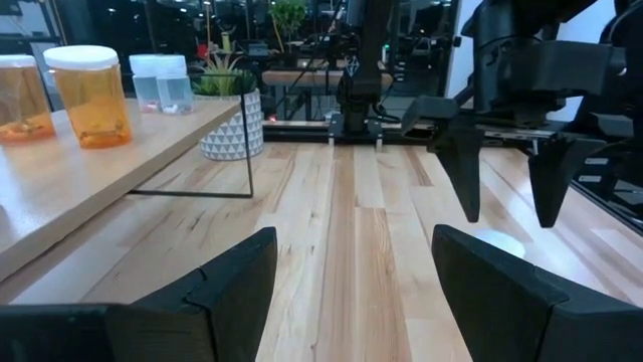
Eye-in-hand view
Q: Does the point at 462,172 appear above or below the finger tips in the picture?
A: The point at 462,172 appears above the finger tips in the picture.
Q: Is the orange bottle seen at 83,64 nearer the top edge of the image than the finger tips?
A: Yes.
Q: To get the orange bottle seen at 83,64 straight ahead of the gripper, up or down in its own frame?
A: Move up.
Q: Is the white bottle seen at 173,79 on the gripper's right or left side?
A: Easy: left.
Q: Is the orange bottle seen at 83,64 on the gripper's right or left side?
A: Easy: left.
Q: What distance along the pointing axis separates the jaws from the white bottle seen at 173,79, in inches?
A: 10.8 in in the pointing direction.
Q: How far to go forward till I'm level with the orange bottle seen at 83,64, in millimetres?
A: Roughly 152 mm ahead of the tips.
